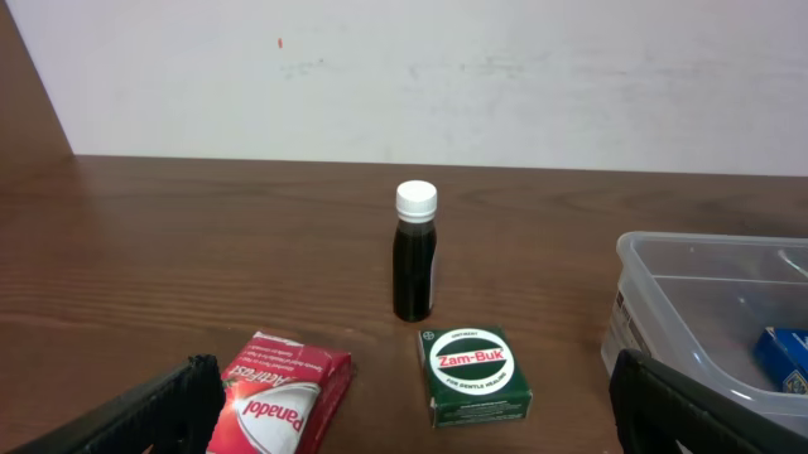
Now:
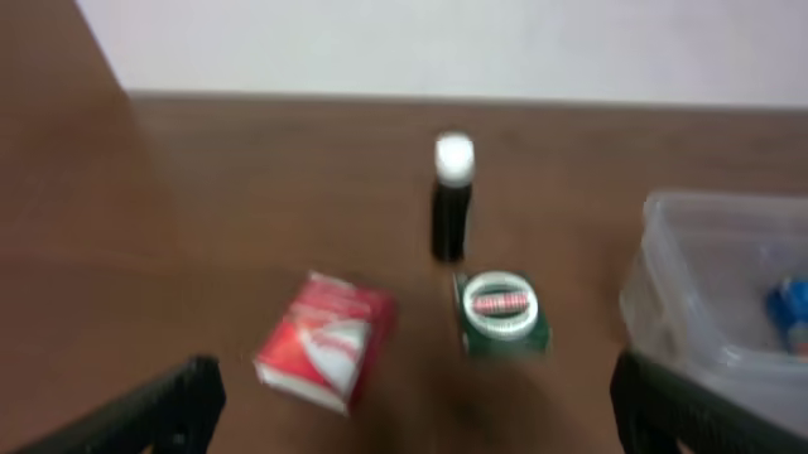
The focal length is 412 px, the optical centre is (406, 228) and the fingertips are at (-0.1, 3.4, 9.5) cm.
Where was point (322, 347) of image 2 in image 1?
[260, 418]
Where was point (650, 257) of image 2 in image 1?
[629, 297]
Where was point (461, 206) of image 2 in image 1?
[425, 255]
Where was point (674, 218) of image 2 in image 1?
[648, 256]
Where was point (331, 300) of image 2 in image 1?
[275, 361]
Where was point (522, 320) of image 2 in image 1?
[497, 380]
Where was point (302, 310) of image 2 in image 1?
[240, 374]
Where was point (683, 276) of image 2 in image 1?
[667, 311]
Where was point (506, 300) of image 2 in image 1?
[479, 358]
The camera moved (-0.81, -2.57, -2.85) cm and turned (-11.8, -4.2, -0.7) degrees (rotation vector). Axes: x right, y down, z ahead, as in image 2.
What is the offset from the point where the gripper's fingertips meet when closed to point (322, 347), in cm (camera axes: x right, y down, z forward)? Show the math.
Match in image 1: (260, 418)
Lens distortion: small
With the camera's turn undone = (260, 418) rotated by (11.8, 4.2, 0.7) degrees = (300, 318)
Parallax in y = 318 - 347 = -29 px
Pixels from centre = 318 - 228 = 90 px
Depth = (focal length * move down - pixels from centre * move ahead) / parallax = (412 * (-2.57) - 90 * (-2.85)) / (-29) = (-1058.84 - (-256.5)) / (-29) = -802.34 / (-29) = 27.7 cm
Right of the camera = (x - centre x) * depth / focal length = (322 - 406) * 27.7 / 412 = -5.6 cm
Down from the camera = (y - centre y) * depth / focal length = (347 - 228) * 27.7 / 412 = 8.0 cm
From the fingertips = (right, down, depth) - fingertips = (-5.6, 8.0, 27.7) - (-0.1, 3.4, 9.5) = (-5.5, 4.6, 18.2) cm
Between the fingers? no
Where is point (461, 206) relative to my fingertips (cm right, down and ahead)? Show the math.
Match in image 1: (425, 255)
Lens distortion: small
With the camera's turn undone = (425, 255) rotated by (11.8, 4.2, 0.7) degrees = (456, 170)
Parallax in y = 170 - 206 = -36 px
Pixels from centre = 170 - 228 = -58 px
Depth = (focal length * move down - pixels from centre * move ahead) / parallax = (412 * (-2.57) - (-58) * (-2.85)) / (-36) = (-1058.84 - 165.3) / (-36) = -1224.14 / (-36) = 34.0 cm
Right of the camera = (x - centre x) * depth / focal length = (461 - 406) * 34.0 / 412 = 4.5 cm
Down from the camera = (y - centre y) * depth / focal length = (206 - 228) * 34.0 / 412 = -1.8 cm
From the fingertips = (right, down, depth) - fingertips = (4.5, -1.8, 34.0) - (-0.1, 3.4, 9.5) = (4.6, -5.2, 24.5) cm
Between the fingers? no
